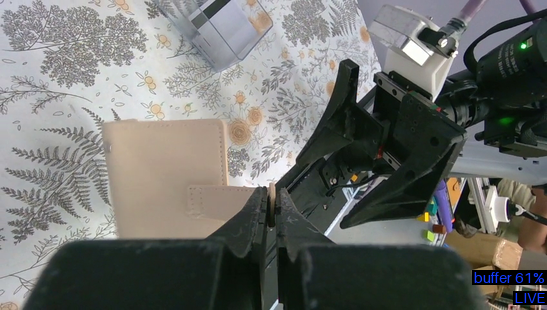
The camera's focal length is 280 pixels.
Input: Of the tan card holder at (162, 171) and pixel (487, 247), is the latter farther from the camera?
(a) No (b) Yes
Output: (b)
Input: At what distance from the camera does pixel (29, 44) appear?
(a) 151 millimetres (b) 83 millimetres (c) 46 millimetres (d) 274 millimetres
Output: (d)
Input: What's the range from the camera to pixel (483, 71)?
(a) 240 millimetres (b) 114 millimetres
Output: (a)
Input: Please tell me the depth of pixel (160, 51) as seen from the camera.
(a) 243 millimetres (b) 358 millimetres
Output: (b)
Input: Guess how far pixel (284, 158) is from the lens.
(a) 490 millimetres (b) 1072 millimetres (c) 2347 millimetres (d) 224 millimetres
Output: (a)
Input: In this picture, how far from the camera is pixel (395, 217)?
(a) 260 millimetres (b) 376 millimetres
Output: (a)
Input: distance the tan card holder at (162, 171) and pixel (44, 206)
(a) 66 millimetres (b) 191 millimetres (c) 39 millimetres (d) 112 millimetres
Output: (b)
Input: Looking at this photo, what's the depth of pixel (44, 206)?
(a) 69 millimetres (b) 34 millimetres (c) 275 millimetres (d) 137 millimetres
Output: (c)
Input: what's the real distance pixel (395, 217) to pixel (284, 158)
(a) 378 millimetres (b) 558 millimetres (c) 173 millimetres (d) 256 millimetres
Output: (d)
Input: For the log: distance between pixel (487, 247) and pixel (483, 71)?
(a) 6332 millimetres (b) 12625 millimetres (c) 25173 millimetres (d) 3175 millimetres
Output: (d)
